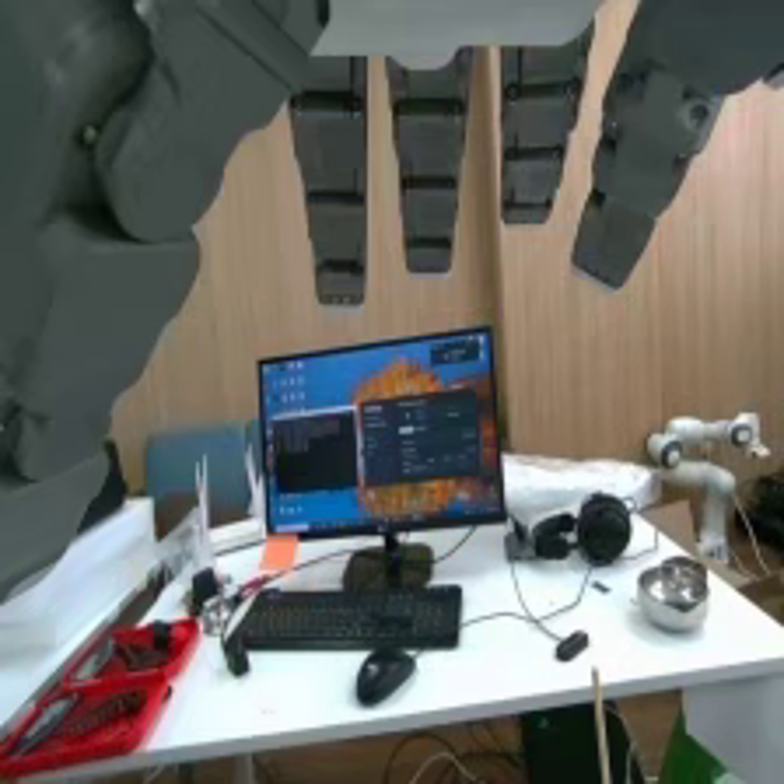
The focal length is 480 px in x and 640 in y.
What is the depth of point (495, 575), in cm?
103.7
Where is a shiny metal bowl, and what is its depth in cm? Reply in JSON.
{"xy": [673, 596], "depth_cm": 80.1}
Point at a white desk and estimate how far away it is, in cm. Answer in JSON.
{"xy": [523, 673], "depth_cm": 75.7}
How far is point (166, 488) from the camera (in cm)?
248.8
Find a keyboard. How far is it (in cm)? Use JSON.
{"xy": [351, 617], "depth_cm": 93.0}
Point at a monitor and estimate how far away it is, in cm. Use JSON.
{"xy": [379, 435], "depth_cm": 108.8}
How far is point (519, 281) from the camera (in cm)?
247.9
